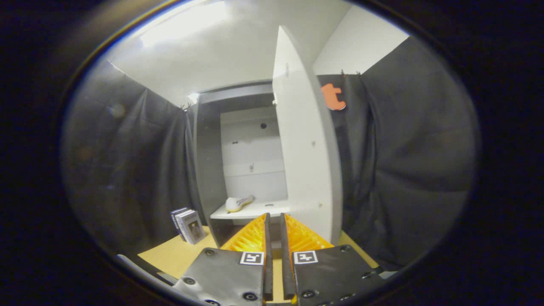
range to the point at (187, 168) ... 42.8 inches
z offset the point at (259, 58) from the point at (170, 170) ... 20.5 inches
range to the point at (264, 72) ... 71.2 inches
the point at (246, 66) depth ... 63.0 inches
3D dist the point at (187, 168) to the point at (245, 140) ... 29.1 inches
the point at (242, 130) depth ... 30.4 inches
measured depth of the point at (245, 140) ... 30.3 inches
